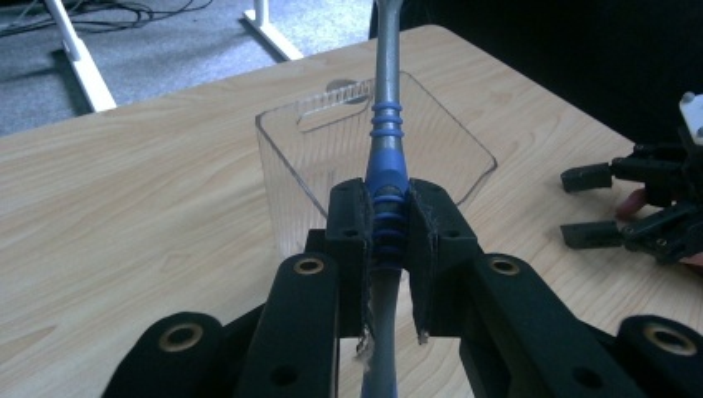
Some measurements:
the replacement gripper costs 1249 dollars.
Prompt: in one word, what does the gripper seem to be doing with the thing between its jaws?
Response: holding

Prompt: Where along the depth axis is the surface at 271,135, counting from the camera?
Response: Approximately 19.6 centimeters.

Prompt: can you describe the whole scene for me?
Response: a black gripper is holding a blue and grey toothbrush-like handle upright above a light wood surface. a clear ribbed plastic container sits just behind it, and another black gripper with a bit of a hand showing is off to the right. in the background there's grey-blue carpet with white furniture legs and some dark cables.

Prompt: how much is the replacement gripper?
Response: the replacement gripper costs 1249 dollars.

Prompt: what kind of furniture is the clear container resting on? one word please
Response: table

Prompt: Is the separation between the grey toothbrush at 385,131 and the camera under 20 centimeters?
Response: yes

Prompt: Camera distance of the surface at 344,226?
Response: About 8.2 centimeters.

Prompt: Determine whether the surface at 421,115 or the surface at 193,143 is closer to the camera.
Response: The surface at 421,115 is closer to the camera.

